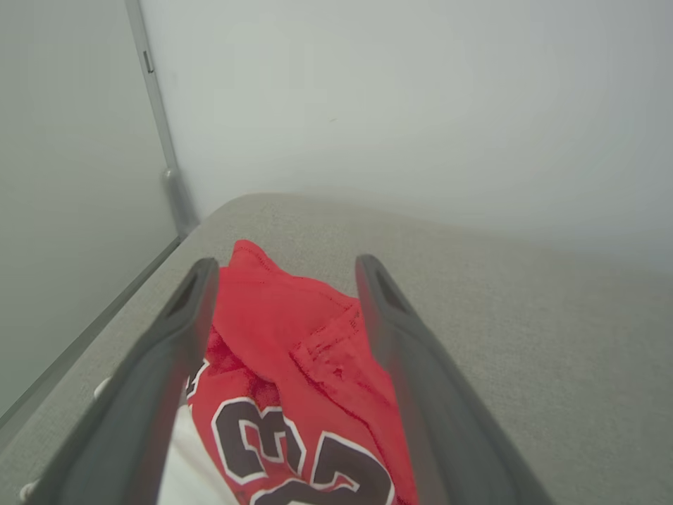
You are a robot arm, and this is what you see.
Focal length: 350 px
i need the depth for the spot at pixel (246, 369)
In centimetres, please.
22 cm.

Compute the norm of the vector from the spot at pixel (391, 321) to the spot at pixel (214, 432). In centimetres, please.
15 cm.

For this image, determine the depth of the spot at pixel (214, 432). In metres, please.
0.18 m.

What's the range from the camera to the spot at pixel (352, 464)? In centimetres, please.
19 cm.

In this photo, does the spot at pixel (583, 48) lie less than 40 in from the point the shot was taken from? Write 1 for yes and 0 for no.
1

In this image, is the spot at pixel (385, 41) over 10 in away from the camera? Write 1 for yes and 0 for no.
1

